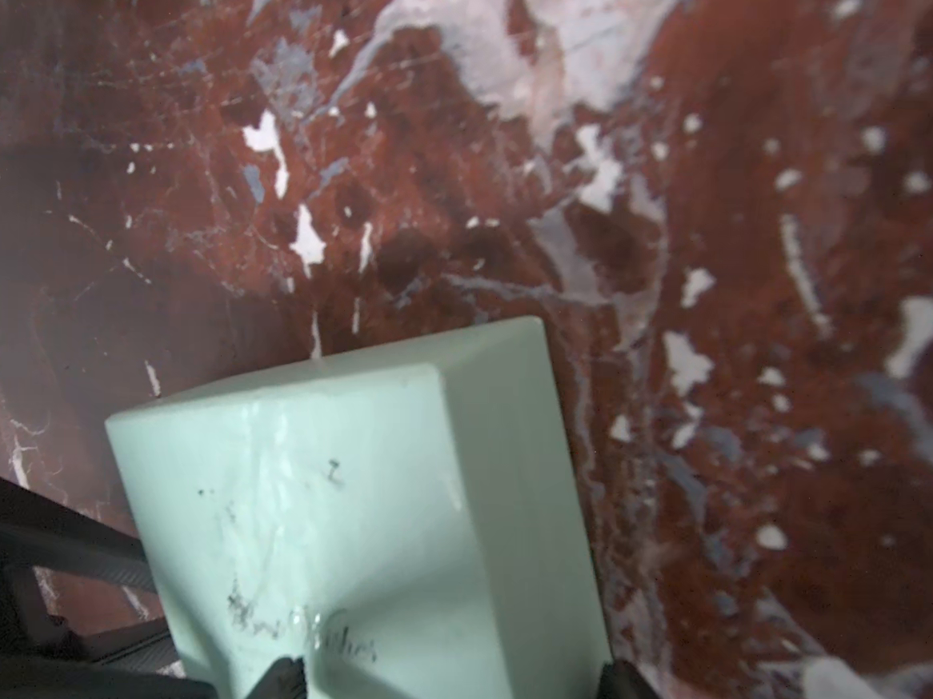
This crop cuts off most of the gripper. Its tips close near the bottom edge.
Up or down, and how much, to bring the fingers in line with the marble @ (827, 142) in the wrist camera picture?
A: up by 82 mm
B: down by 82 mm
A

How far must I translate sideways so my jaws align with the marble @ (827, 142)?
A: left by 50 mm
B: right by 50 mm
B

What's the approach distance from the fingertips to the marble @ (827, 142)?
14 mm

